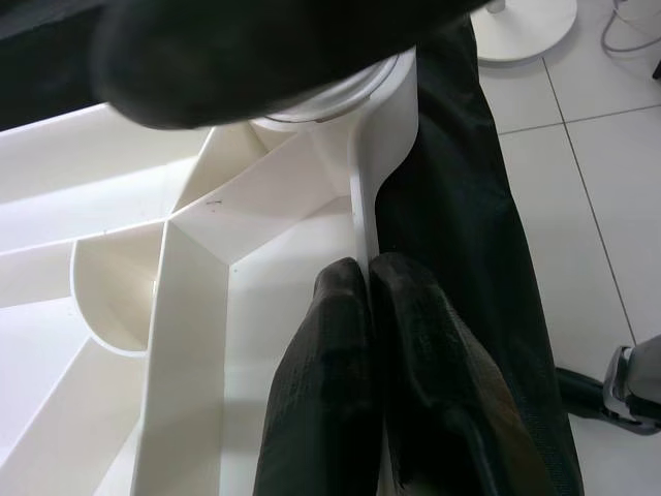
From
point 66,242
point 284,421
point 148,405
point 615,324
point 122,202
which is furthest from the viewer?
point 615,324

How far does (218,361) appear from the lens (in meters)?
0.14

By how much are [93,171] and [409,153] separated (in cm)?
14.9

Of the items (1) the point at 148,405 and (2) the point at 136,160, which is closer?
(1) the point at 148,405

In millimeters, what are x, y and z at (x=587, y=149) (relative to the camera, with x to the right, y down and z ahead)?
(520, -207, 860)

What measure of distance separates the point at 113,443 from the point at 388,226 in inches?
4.16

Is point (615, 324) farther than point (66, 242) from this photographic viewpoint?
Yes

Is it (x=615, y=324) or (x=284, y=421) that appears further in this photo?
(x=615, y=324)

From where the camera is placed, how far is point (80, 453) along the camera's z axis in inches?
4.80

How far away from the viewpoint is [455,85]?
155 millimetres

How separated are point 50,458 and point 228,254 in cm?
8.1

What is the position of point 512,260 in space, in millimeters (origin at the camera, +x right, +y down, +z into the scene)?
(55, 4, 129)

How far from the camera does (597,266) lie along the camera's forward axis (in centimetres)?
77.9

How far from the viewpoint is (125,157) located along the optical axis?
0.19m

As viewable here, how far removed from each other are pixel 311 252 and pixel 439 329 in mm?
87

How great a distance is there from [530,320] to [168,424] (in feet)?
0.34

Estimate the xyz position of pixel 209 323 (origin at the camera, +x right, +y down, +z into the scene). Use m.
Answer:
(-0.042, 0.024, 0.136)

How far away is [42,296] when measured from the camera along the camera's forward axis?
169 millimetres

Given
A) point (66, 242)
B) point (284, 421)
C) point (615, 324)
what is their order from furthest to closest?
point (615, 324), point (66, 242), point (284, 421)

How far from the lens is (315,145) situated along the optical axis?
0.12 m

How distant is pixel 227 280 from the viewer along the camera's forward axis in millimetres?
151

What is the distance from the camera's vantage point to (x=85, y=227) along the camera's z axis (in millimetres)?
185

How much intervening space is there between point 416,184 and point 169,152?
11.6 centimetres
